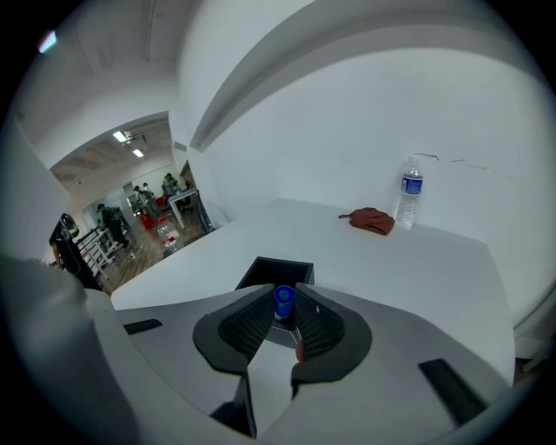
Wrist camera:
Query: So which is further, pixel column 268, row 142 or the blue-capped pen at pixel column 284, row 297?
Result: Pixel column 268, row 142.
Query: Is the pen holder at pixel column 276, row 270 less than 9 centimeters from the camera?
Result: No.
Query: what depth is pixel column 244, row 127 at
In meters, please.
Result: 0.720 meters.
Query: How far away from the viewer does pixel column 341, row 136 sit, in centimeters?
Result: 39.4 centimeters.
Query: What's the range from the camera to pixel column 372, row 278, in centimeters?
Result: 23.3 centimeters.
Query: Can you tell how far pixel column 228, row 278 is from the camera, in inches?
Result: 12.0 inches.
